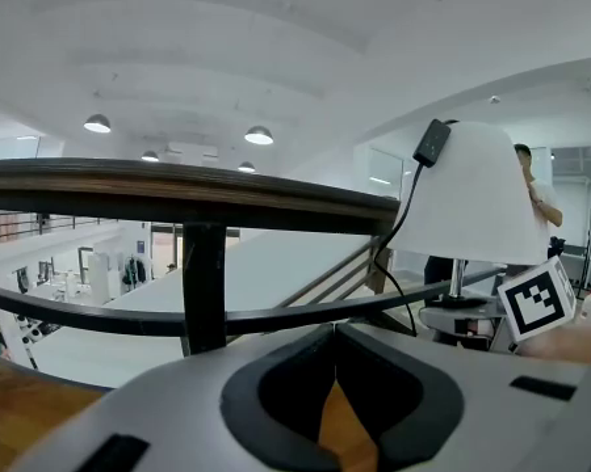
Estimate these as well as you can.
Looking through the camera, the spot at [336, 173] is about 12.0 ft away.
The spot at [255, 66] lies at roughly 10.0 ft from the camera.
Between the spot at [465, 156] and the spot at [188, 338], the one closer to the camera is the spot at [465, 156].
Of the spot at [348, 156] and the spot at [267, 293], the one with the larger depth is the spot at [348, 156].
